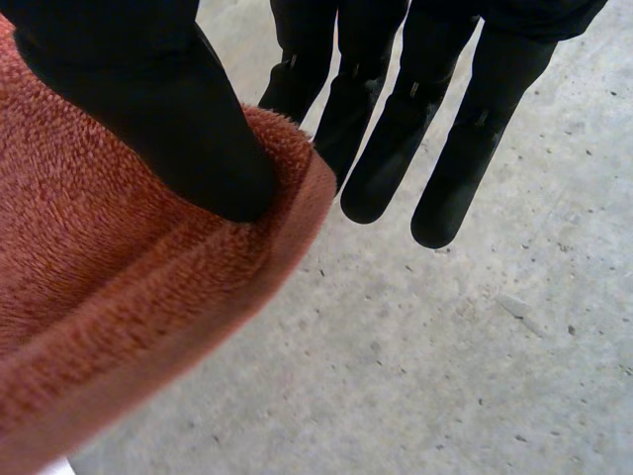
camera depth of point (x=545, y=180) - 56.4cm
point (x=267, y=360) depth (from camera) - 53.4cm
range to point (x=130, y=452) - 51.7cm
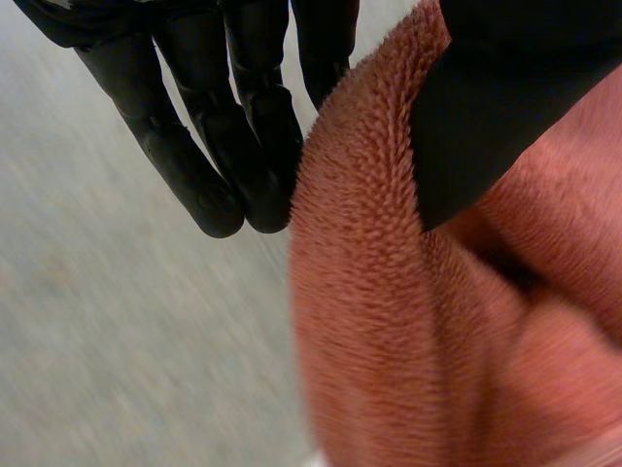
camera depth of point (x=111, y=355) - 46.9cm
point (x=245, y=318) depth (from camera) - 53.0cm
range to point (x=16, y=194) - 45.1cm
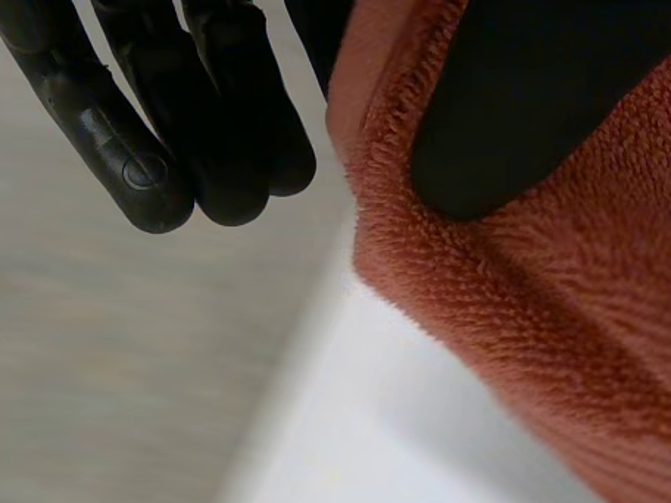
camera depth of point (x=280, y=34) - 50.8cm
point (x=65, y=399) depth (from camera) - 44.9cm
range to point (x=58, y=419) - 44.8cm
